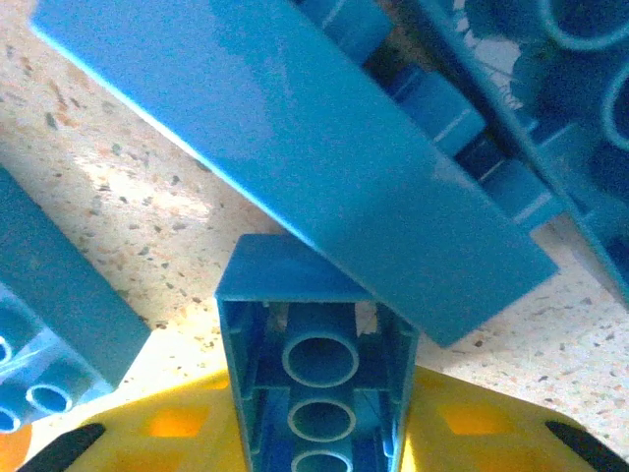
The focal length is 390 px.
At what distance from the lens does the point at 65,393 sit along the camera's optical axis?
0.256 ft

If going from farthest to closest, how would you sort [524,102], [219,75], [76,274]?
[76,274] → [524,102] → [219,75]

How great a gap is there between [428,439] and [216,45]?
0.204 ft

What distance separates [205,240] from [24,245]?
0.04 m

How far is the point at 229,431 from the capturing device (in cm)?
6.5

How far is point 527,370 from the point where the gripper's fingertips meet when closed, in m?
0.05

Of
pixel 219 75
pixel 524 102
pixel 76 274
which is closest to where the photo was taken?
pixel 219 75

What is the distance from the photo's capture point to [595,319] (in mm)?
90

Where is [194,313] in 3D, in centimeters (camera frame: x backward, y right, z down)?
(-9.6, -3.1, 1.8)

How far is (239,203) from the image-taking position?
0.08 metres

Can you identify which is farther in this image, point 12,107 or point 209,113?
point 12,107

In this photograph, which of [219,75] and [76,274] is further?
[76,274]

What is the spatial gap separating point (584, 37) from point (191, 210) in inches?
2.81

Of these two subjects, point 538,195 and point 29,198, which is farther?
point 29,198

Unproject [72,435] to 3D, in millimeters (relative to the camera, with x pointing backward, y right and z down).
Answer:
(-60, -39, 31)

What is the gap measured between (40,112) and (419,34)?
2.79 inches

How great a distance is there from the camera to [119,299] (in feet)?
0.31

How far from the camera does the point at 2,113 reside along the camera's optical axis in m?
0.07

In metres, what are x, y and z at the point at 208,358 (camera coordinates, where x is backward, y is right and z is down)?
(-0.104, -0.029, 0.032)

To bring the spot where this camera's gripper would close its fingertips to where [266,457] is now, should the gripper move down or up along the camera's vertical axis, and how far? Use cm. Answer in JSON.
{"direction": "down", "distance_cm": 1.9}

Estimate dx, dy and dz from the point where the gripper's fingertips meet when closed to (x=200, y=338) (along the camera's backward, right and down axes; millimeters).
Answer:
(-7, -31, -9)

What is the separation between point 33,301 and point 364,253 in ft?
0.23

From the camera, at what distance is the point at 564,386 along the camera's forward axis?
101mm

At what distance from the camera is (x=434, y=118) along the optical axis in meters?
0.04

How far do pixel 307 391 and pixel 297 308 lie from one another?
0.63 inches

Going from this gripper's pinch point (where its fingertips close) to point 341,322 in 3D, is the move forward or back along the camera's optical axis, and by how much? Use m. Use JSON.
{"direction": "back", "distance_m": 0.026}

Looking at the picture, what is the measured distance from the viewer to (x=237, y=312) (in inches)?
2.64
